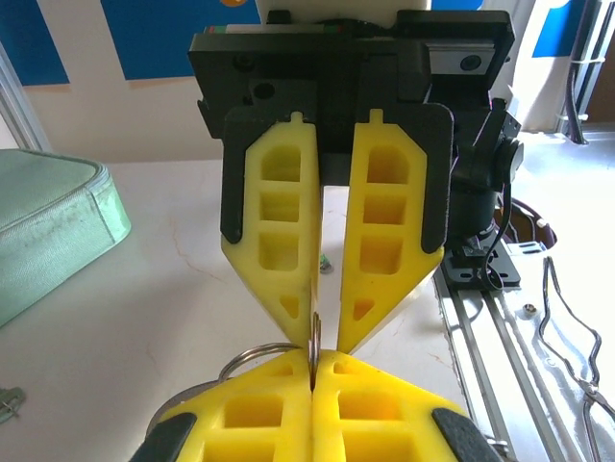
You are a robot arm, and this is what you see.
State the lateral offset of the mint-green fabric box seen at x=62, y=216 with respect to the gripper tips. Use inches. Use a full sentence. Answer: With respect to the gripper tips, the lateral displacement of the mint-green fabric box seen at x=62, y=216 is 10.5 in to the left.
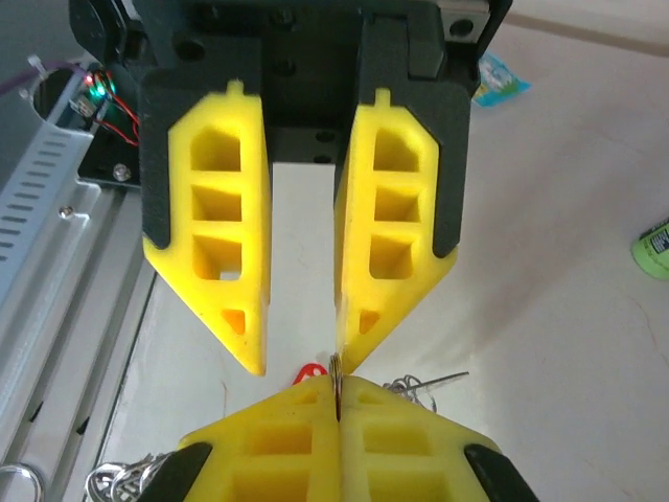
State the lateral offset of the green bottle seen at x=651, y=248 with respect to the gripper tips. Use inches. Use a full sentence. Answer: With respect to the gripper tips, the lateral displacement of the green bottle seen at x=651, y=248 is 11.2 in to the right.
